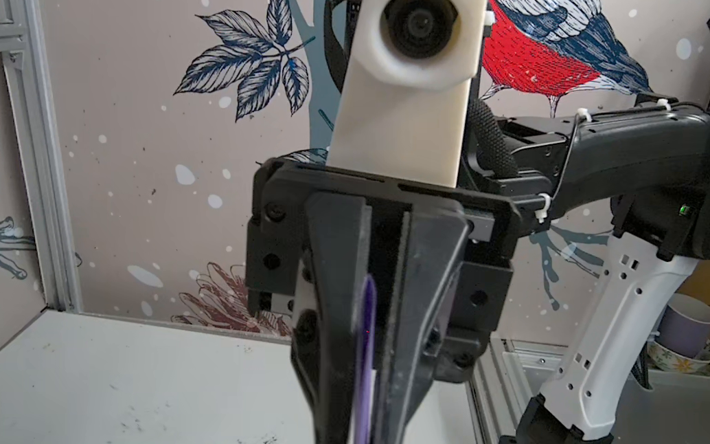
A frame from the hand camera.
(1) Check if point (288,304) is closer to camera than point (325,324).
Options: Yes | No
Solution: No
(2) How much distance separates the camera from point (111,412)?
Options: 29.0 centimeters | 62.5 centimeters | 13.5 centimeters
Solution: 62.5 centimeters
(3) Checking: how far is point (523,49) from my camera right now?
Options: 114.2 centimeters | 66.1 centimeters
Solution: 66.1 centimeters
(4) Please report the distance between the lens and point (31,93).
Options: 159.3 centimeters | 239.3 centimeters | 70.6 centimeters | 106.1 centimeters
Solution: 70.6 centimeters
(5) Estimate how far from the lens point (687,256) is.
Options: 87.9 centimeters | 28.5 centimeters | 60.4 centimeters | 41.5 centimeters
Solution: 41.5 centimeters
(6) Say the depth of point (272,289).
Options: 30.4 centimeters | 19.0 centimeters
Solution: 19.0 centimeters
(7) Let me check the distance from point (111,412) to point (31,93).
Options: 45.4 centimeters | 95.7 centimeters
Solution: 45.4 centimeters
